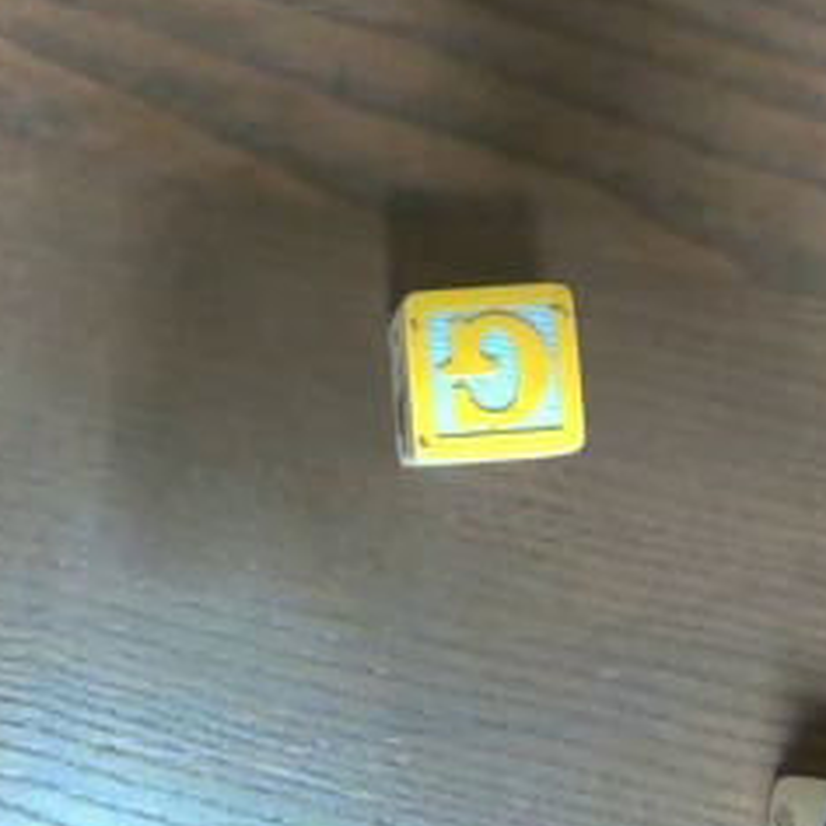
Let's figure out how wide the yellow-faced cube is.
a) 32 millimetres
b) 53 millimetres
a
